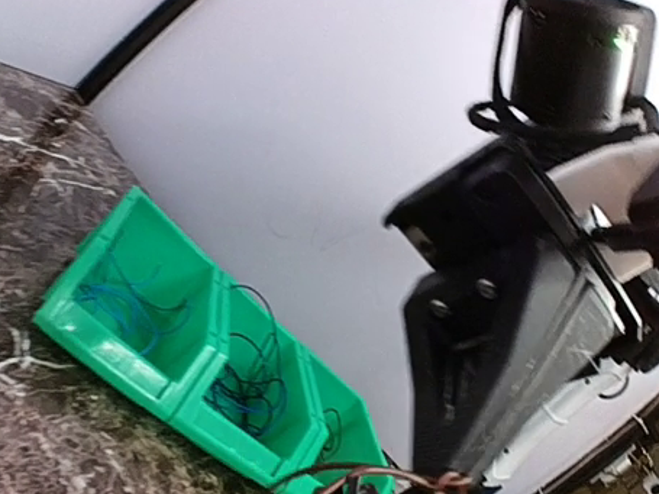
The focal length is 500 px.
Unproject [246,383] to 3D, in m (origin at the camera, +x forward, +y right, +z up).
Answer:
(0.488, -0.084, -0.138)

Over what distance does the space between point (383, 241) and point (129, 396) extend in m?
0.471

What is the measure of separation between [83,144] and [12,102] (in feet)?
0.396

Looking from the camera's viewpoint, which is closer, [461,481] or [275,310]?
[461,481]

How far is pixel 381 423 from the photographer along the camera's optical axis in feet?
2.436

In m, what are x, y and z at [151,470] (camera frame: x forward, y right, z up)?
(0.318, -0.128, -0.160)

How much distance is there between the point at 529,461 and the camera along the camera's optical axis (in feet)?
2.379

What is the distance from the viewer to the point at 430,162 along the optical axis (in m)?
0.709

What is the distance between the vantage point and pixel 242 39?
73.3 cm

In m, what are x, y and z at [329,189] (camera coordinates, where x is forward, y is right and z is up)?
(0.729, 0.000, 0.085)

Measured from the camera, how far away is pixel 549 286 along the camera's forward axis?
14.1 centimetres

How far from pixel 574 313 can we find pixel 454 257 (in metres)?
0.053

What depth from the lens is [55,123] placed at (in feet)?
1.797

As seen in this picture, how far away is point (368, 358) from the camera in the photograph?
2.422 ft

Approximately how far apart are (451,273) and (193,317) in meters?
0.286

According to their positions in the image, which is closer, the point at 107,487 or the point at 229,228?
the point at 107,487

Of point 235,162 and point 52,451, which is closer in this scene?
point 52,451

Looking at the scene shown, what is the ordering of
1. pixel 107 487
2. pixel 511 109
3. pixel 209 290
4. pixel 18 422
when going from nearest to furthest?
pixel 511 109, pixel 18 422, pixel 107 487, pixel 209 290

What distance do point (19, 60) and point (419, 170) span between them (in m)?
0.600

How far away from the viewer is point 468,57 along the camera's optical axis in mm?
691

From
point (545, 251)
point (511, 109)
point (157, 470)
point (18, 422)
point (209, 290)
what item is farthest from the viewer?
point (209, 290)

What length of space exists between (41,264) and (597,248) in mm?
393

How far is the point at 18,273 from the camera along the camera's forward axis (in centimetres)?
33.1
